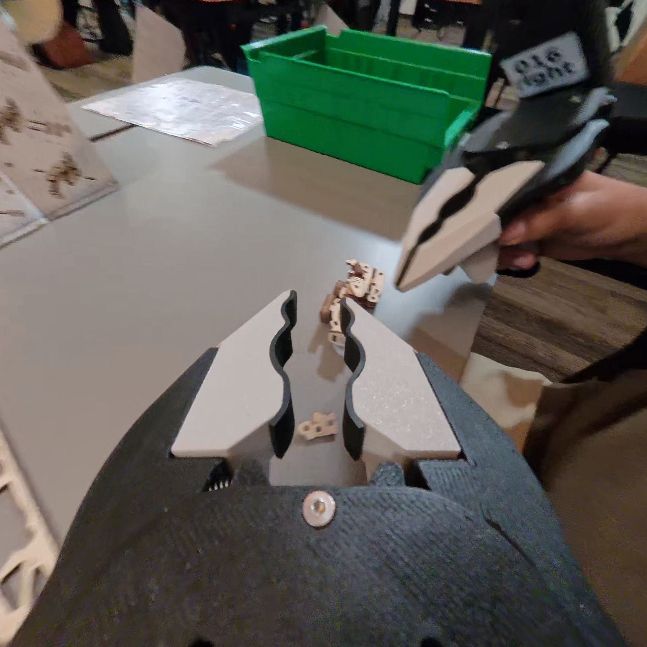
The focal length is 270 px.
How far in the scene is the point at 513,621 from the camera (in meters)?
0.04

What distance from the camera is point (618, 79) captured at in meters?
1.71

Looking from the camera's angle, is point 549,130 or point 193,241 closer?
point 549,130

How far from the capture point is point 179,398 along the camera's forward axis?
0.08 m

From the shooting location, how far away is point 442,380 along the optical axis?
0.08m

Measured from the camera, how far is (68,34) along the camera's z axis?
109.46 inches

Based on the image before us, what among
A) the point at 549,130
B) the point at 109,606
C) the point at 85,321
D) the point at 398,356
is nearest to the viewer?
the point at 109,606

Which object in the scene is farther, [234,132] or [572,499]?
[234,132]

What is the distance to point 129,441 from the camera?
2.57 inches

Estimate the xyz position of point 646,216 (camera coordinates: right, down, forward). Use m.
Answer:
(0.224, -0.074, 0.188)

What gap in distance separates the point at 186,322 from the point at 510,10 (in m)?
0.29

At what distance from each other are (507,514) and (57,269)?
1.202 ft

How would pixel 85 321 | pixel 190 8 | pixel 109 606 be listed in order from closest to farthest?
pixel 109 606, pixel 85 321, pixel 190 8

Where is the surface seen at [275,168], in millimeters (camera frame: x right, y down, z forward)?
(-68, -220, 386)

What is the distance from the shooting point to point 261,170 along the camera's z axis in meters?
0.38

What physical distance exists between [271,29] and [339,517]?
4.33m

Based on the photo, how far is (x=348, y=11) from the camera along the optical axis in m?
2.48

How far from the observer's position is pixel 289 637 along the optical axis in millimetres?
37

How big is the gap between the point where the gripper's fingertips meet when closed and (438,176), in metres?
0.14

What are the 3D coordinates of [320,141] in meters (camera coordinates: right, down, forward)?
(-0.005, -0.267, 0.399)

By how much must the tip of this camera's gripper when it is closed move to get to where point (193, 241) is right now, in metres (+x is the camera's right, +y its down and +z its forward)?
(-0.139, -0.074, 0.138)

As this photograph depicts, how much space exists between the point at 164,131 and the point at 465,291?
0.51 metres

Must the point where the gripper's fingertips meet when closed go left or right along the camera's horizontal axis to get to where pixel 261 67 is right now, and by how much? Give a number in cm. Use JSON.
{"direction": "left", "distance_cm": 8.3}

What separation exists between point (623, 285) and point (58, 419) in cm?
200.9

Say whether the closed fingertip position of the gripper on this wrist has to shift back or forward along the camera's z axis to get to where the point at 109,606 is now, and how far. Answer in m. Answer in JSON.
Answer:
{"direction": "back", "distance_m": 0.113}

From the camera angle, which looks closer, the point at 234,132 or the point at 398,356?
the point at 398,356

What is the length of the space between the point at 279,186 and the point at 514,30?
264mm
